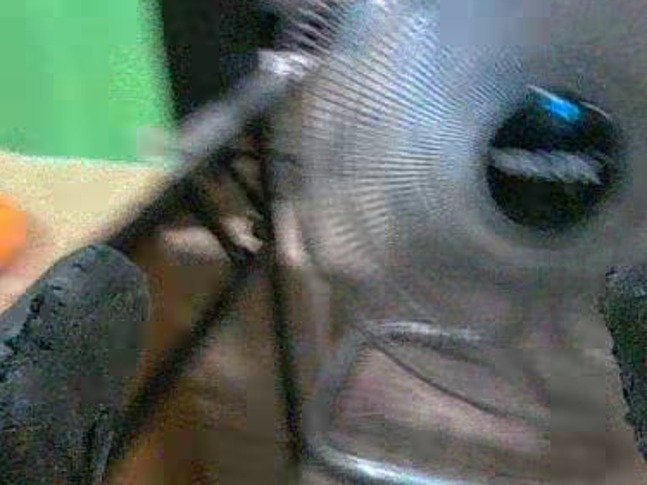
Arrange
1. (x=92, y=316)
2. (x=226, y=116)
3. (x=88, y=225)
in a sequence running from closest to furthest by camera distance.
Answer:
1. (x=92, y=316)
2. (x=88, y=225)
3. (x=226, y=116)

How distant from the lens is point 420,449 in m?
0.58

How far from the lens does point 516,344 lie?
0.49 meters

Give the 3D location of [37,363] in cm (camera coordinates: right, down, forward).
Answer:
(-3.0, 1.3, 7.3)

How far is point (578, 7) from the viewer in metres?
0.40

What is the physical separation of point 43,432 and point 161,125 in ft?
1.60

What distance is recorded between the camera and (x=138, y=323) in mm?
99

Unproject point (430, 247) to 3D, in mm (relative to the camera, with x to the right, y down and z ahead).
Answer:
(73, 3, 479)

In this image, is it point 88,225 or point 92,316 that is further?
point 88,225

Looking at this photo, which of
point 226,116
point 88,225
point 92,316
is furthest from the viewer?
point 226,116

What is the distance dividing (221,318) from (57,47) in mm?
389

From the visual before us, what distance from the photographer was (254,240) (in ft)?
2.72

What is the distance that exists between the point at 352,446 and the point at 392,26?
347 millimetres

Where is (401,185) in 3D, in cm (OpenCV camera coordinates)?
(5.3, -3.9, 47.4)

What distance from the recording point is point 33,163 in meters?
0.55

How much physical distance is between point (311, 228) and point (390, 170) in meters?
0.08

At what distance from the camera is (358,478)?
0.56 meters

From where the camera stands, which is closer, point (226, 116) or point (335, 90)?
point (335, 90)

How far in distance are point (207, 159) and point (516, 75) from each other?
0.28 meters

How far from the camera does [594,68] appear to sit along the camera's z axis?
0.40m

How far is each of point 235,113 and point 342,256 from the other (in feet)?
0.70

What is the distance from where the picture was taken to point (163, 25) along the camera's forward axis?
0.53m
